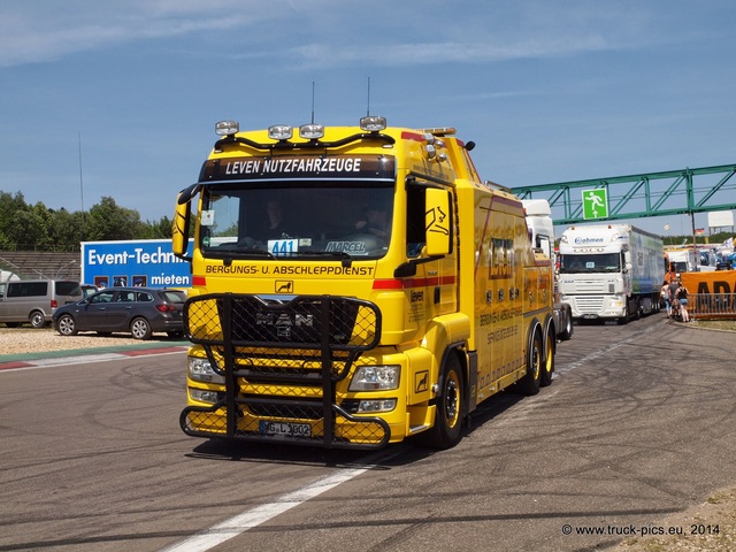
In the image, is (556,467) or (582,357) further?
(582,357)

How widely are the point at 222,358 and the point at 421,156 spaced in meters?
2.68

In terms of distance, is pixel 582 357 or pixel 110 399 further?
pixel 582 357

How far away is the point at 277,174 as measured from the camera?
8211 mm

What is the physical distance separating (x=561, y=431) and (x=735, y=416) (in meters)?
2.44

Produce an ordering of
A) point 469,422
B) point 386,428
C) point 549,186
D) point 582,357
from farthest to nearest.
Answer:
point 549,186, point 582,357, point 469,422, point 386,428

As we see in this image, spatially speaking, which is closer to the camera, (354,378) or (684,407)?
(354,378)

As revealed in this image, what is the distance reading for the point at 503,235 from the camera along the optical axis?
1120 cm

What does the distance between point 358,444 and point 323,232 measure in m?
1.89

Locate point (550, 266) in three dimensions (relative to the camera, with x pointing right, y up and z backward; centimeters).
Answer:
(310, 17, -1512)

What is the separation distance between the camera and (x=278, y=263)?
793 centimetres

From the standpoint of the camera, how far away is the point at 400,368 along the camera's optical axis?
25.0ft

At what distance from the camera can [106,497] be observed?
689 cm

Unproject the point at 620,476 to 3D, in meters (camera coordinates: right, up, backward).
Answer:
(2.13, -1.69, -7.50)

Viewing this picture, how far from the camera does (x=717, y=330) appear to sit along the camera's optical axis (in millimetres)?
28594

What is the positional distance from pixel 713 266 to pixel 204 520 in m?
68.8

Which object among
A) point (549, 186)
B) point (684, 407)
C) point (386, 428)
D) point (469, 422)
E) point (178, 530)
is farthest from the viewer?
point (549, 186)

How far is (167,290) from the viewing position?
86.1ft

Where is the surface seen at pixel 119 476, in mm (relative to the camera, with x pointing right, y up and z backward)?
(-2144, -1728, -7660)

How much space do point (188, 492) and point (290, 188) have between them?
2875mm

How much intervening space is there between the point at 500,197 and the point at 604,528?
587 centimetres

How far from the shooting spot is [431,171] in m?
8.79

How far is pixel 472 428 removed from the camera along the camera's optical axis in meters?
10.1
